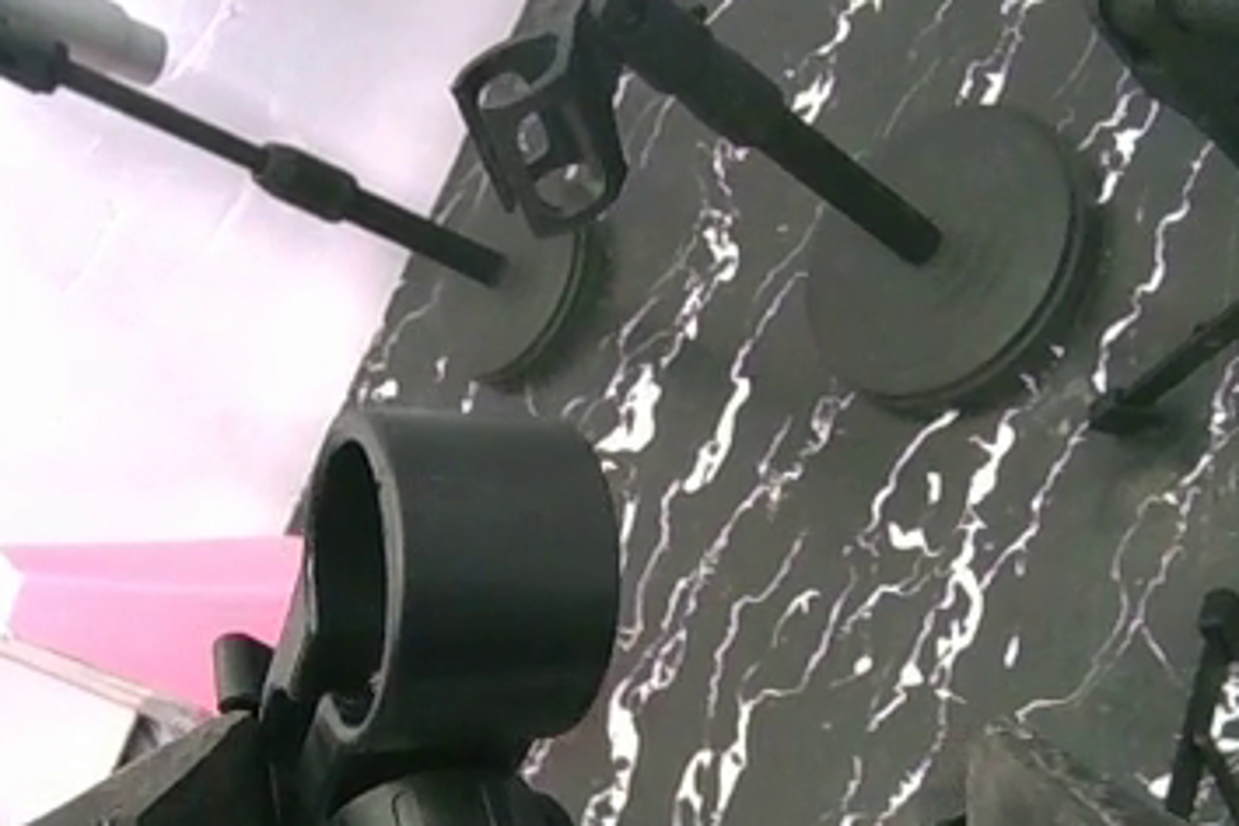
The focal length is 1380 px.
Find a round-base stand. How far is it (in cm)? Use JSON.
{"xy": [932, 337], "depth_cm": 48.3}
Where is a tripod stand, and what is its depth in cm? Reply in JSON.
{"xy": [1205, 22], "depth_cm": 23.3}
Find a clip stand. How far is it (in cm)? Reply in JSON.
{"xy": [950, 267], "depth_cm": 48.2}
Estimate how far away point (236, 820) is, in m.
0.137
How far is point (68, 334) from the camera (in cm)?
74.6
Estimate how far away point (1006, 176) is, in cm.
47.6
